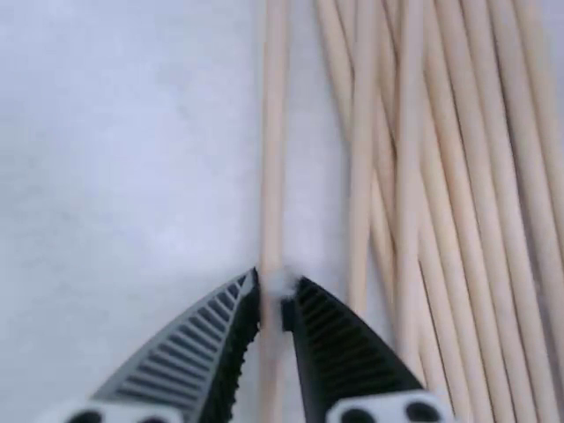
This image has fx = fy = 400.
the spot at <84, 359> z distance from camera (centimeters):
14.1
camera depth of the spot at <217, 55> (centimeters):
11.2
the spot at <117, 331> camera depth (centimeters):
13.7
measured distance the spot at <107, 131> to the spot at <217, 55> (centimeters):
4.0
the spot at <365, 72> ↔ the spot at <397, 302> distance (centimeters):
7.0
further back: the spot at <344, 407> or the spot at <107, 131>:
spot at <107, 131>
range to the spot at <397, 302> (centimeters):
12.6
